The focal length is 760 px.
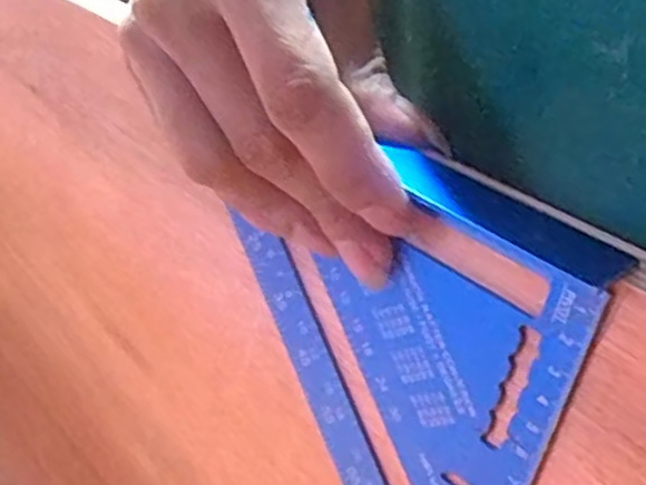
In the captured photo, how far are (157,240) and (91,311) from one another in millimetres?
98

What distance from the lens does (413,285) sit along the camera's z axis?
233 millimetres

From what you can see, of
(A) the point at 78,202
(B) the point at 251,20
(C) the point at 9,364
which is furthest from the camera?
(C) the point at 9,364

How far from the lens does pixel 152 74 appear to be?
222mm

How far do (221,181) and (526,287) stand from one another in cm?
9.0

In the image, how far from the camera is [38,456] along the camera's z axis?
46.2 centimetres

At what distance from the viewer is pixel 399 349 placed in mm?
245

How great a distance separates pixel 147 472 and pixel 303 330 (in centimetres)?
17.6

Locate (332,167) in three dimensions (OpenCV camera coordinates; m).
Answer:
(0.002, -0.020, 0.202)

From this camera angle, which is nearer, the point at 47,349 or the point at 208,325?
the point at 208,325

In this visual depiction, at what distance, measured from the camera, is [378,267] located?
23.2cm

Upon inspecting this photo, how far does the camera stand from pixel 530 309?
0.209m

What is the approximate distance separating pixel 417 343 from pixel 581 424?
51mm

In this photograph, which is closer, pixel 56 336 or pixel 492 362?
pixel 492 362

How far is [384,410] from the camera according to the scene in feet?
0.846

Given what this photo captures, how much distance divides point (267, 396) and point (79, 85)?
0.547 feet

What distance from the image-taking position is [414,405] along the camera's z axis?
248 millimetres

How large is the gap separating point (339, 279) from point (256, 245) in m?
0.041

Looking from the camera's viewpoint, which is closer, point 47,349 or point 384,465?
point 384,465

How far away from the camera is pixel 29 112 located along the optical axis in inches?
15.05

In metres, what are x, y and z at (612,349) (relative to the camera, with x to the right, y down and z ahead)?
(0.069, 0.025, 0.197)

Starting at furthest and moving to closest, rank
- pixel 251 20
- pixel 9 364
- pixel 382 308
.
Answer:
pixel 9 364 → pixel 382 308 → pixel 251 20

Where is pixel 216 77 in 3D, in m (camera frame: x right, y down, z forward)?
(-0.030, -0.047, 0.212)
